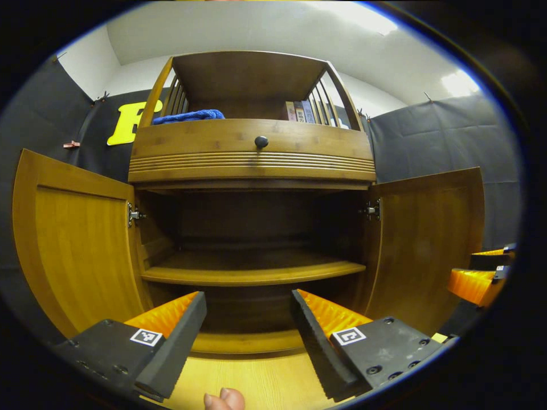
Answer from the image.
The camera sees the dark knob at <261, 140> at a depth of 34.3 centimeters.
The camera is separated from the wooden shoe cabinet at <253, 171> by 35.2 centimeters.
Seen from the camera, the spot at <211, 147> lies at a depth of 34.0 centimeters.
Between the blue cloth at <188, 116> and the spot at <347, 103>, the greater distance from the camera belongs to the spot at <347, 103>.
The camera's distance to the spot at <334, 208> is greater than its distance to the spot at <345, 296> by 13.4 centimeters.
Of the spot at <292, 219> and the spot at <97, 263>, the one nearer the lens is the spot at <97, 263>.
